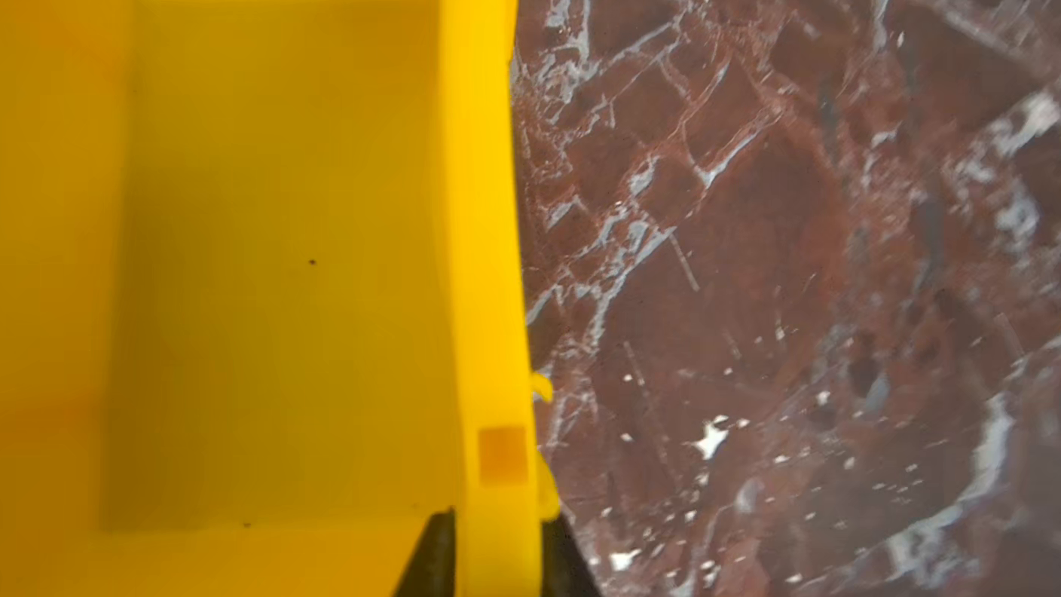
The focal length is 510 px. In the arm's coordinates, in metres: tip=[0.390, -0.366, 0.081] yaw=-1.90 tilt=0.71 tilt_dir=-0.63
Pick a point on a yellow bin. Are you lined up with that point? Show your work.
Yellow bin: pixel (154, 356)
Spot straight below the gripper: (495, 541)
Error right in the picture: about -0.088 m
Error up in the picture: about 0.032 m
Picture right, in the arm's axes = (cos(yaw), sin(yaw)) = (cos(-1.90), sin(-1.90)) = (-0.323, -0.946)
Picture up, in the arm's axes = (-sin(yaw), cos(yaw)) = (0.946, -0.323)
Move = error right * picture right + error up * picture up = -0.088 * (-0.323, -0.946) + 0.032 * (0.946, -0.323) = (0.059, 0.073) m
New position = tip + move = (0.390, -0.366) + (0.059, 0.073) = (0.449, -0.293) m
Distance to move = sqrt(0.059^2 + 0.073^2) = 0.094 m
Lined up (within 0.02 m)? 0.094 >= 0.02, so no
